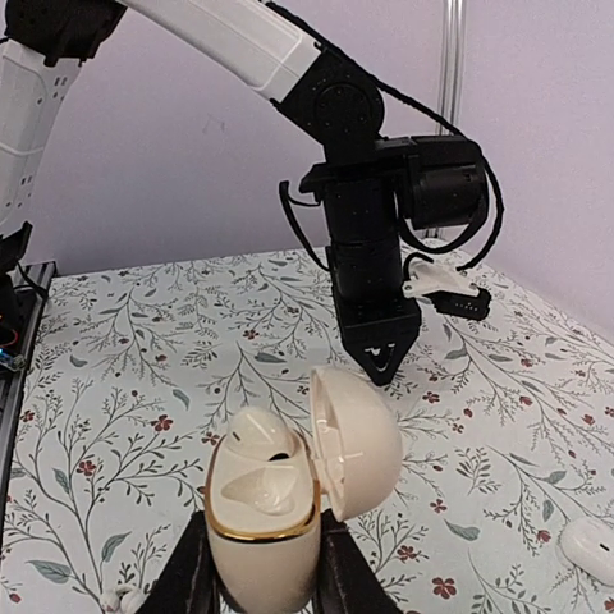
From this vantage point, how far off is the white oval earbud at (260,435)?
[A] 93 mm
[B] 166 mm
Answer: [A] 93 mm
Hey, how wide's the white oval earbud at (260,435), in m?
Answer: 0.016 m
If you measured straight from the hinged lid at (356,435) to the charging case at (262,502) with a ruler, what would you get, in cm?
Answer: 2.1 cm
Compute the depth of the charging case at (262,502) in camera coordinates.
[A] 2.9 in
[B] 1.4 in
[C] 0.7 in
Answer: [A] 2.9 in
